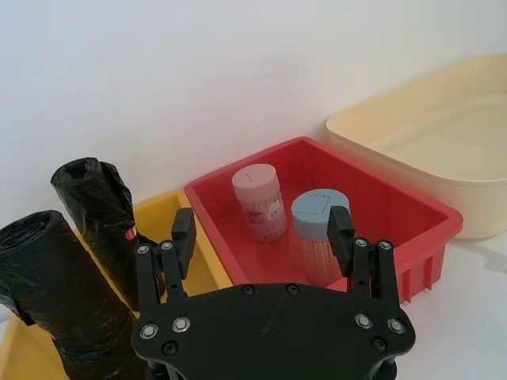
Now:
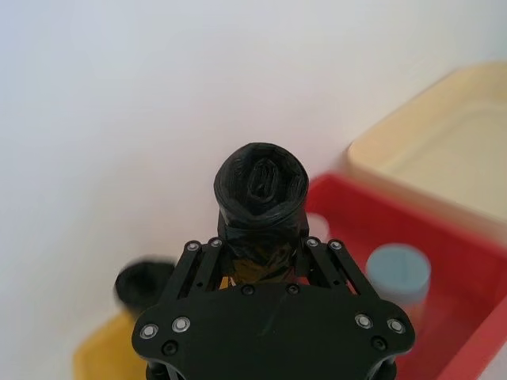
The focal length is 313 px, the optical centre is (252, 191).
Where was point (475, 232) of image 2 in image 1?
[421, 189]
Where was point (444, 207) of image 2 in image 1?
[397, 165]
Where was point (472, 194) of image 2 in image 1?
[455, 175]
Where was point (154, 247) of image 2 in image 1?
[122, 167]
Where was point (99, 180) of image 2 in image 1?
[76, 94]
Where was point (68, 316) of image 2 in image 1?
[38, 207]
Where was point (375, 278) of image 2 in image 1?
[300, 210]
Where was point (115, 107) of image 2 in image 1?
[95, 32]
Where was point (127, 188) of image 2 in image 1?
[100, 106]
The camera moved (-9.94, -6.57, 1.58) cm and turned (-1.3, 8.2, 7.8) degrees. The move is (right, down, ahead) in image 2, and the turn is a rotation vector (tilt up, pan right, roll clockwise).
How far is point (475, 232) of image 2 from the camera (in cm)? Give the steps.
Same point in image 1: (421, 189)
Lens distortion: small
Without the rotation = (421, 189) rotated by (1.3, -8.2, -7.8) degrees = (365, 164)
Parallax in x = 365 - 475 = -110 px
Pixels from centre = 365 - 252 = 113 px
Depth = (focal length * move right - pixels from centre * move ahead) / parallax = (313 * (-9.94) - 113 * 1.58) / (-110) = (-3111.22 - 178.54) / (-110) = -3289.76 / (-110) = 29.9 cm
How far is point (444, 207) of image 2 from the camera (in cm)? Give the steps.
Same point in image 1: (397, 165)
Lens distortion: small
Without the rotation = (397, 165) rotated by (1.3, -8.2, -7.8) degrees = (341, 144)
Parallax in x = 341 - 444 = -103 px
Pixels from centre = 341 - 252 = 89 px
Depth = (focal length * move right - pixels from centre * move ahead) / parallax = (313 * (-9.94) - 89 * 1.58) / (-103) = (-3111.22 - 140.62) / (-103) = -3251.84 / (-103) = 31.6 cm
